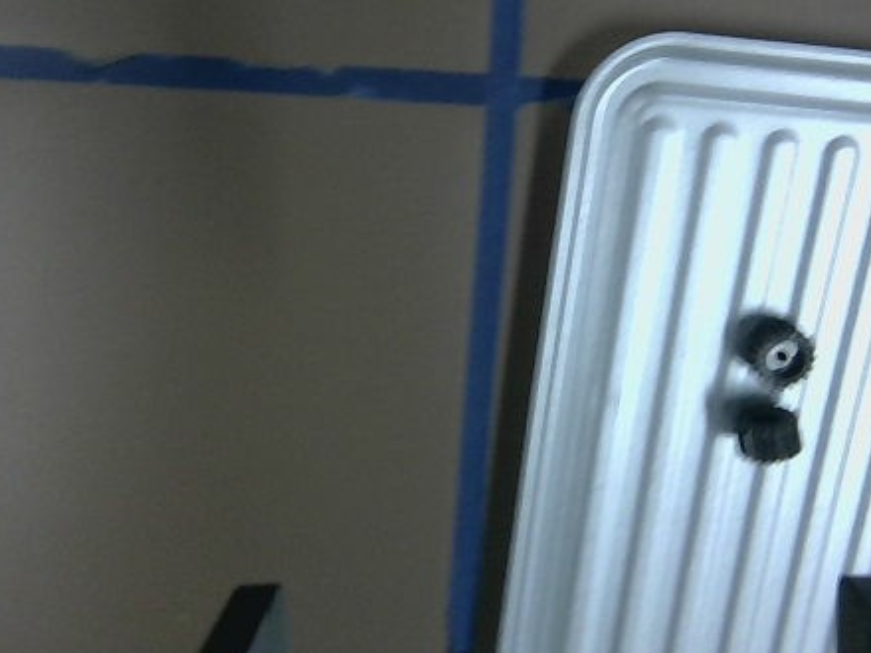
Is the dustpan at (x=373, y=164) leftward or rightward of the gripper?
Dustpan not found.
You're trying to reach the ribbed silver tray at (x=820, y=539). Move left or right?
Right.
